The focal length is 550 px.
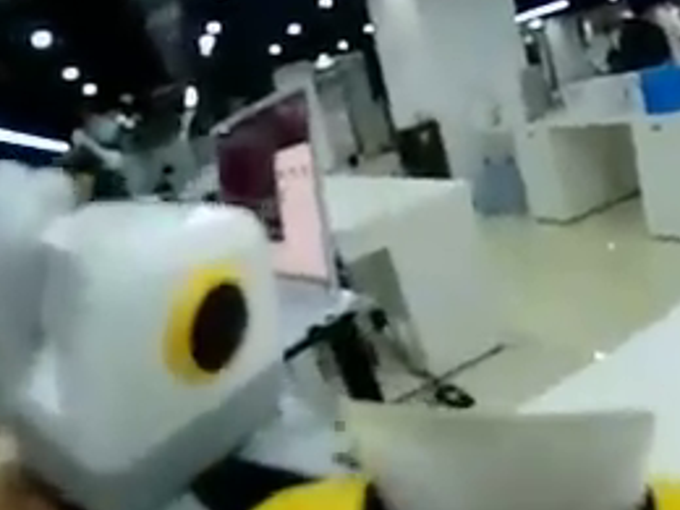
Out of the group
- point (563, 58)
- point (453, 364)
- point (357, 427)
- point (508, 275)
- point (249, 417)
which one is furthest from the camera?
point (563, 58)

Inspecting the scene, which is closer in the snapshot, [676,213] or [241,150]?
[241,150]

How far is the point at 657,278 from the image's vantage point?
230.6cm

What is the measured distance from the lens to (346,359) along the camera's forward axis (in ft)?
2.786

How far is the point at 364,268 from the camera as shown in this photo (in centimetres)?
228.4

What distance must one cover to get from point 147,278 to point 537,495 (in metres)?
0.084

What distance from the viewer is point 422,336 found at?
215.9 centimetres

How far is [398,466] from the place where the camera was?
0.098 metres

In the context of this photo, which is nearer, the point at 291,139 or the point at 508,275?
the point at 291,139

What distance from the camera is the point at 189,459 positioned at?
0.125 m

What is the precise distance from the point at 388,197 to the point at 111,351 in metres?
2.209

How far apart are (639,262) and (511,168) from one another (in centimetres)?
172.8

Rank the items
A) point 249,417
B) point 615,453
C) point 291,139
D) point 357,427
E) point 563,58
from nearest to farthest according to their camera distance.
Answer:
point 615,453, point 357,427, point 249,417, point 291,139, point 563,58

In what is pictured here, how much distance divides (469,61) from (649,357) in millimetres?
4341

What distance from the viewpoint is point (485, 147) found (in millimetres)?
4464

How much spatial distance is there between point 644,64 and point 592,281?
5.783 ft

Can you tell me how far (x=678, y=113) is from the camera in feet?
7.856

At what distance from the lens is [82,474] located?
10.2cm

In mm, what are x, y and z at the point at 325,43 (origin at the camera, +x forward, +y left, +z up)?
(5753, 256, 2293)

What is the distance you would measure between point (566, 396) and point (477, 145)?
421.8 cm

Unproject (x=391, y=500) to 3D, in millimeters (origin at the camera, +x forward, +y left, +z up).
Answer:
(101, -8, -48)

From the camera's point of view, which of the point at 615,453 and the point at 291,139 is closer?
the point at 615,453

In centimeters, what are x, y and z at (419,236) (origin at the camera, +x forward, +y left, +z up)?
(206.9, -30.2, 7.0)
